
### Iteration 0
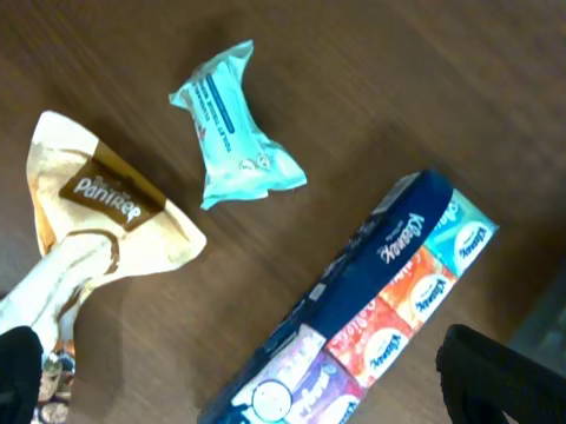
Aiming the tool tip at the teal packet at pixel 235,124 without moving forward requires 0.014m to the left and 0.007m up.
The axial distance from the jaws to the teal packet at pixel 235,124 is 0.211m.
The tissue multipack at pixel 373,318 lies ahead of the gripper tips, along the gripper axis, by 0.143m.
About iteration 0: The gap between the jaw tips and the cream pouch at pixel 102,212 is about 0.208m.

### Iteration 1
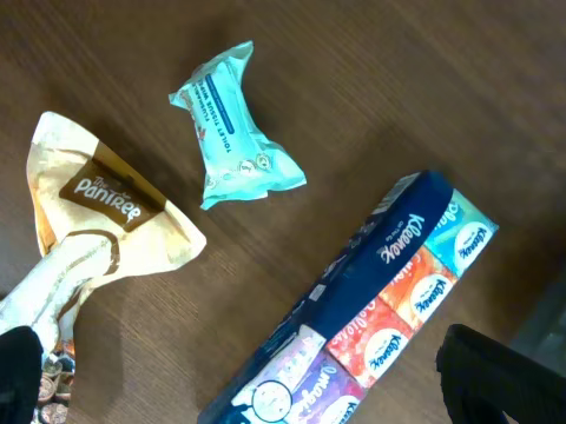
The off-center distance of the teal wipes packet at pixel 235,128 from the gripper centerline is 0.014m to the left.

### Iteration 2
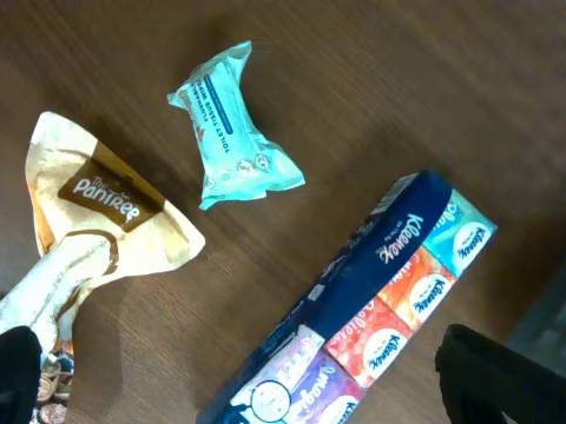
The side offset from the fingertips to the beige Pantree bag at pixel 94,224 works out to 0.110m to the left.
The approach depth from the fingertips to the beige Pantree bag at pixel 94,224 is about 0.161m.
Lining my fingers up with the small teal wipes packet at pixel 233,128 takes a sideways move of 0.016m to the left.

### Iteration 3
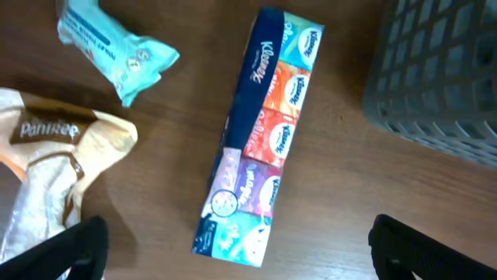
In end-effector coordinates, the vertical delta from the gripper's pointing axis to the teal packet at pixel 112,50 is 0.044m up.
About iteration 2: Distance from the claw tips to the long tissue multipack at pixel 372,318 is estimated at 0.202m.
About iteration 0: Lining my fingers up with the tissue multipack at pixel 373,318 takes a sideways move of 0.085m to the right.
